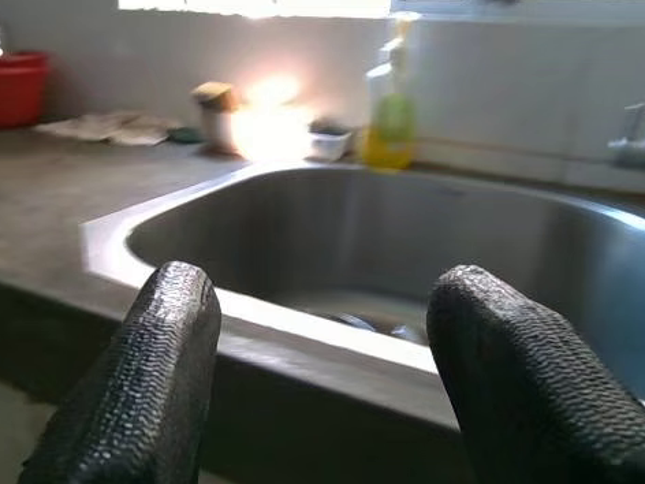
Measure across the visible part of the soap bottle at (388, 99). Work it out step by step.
Real span ≈ 15.8 cm
Edges: (388, 43), (388, 168)
Apparent span = 168 − 43 = 125 px
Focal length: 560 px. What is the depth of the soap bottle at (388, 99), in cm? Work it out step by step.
Distance = focal length × real span / apparent span = 560 × 15.8 / 125 = 70.8 cm
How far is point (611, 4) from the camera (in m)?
0.687
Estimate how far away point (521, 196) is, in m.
0.668
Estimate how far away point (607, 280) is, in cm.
58.8
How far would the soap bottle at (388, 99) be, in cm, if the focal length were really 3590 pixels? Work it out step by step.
Distance = focal length × real span / apparent span = 3590 × 15.8 / 125 = 453.8 cm
